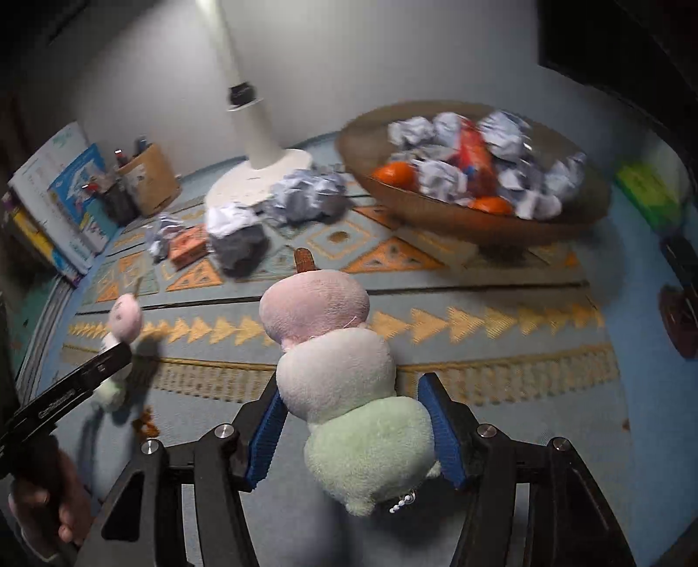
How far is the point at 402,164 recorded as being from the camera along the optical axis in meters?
0.203

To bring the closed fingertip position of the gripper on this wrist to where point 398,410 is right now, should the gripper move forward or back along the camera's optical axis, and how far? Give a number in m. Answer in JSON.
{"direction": "back", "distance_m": 0.037}

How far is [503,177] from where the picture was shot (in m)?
0.190

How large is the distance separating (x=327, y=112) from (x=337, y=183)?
0.641 ft

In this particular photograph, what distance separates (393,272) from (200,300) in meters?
0.180

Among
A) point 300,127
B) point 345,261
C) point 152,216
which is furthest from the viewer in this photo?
point 152,216

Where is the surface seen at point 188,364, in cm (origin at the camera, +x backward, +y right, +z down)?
(-19.2, -13.6, 4.7)

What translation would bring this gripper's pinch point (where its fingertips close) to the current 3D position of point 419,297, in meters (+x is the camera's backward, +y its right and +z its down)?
(-0.062, 0.048, -0.045)

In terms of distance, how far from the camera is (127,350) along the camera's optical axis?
0.160 m

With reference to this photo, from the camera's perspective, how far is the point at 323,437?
9.0 cm

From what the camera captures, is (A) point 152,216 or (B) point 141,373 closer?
(B) point 141,373

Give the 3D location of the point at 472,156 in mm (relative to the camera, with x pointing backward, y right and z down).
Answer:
(-184, 101, -128)

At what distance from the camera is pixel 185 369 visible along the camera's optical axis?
19.0 centimetres

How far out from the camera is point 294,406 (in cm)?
9.5

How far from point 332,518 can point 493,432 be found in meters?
0.110

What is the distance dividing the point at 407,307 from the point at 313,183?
14.9 cm

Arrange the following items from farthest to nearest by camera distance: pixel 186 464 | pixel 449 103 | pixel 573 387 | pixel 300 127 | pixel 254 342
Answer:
pixel 300 127 → pixel 449 103 → pixel 254 342 → pixel 573 387 → pixel 186 464

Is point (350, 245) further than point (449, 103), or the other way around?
point (449, 103)

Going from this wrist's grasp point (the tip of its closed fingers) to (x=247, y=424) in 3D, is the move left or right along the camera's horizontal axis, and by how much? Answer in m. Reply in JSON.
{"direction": "left", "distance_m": 0.036}

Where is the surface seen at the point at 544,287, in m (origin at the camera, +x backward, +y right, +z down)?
(-0.177, 0.156, -0.018)

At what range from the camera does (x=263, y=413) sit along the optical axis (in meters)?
0.086

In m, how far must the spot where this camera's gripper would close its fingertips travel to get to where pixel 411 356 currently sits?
0.054

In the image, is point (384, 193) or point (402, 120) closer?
point (384, 193)

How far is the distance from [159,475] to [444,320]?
17.9 cm

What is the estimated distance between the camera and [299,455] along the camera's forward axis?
145 millimetres

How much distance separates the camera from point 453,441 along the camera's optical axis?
7.3 centimetres

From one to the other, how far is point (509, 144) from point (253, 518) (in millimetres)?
344
